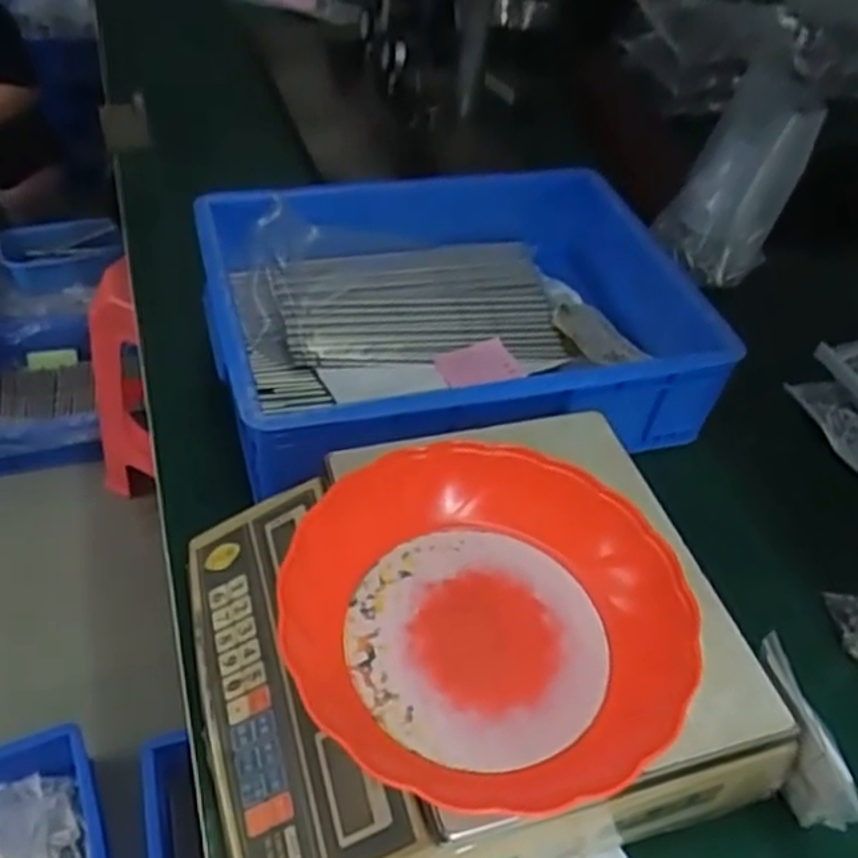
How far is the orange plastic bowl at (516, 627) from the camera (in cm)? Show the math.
Edges: (277, 627), (700, 627)
Actual size: about 23.2 cm
Size in the image = 700 - 277 = 423 px
Focal length: about 830 px
Distance = focal length * actual size / size in the image = 830 * 23.2 / 423 = 45.5 cm
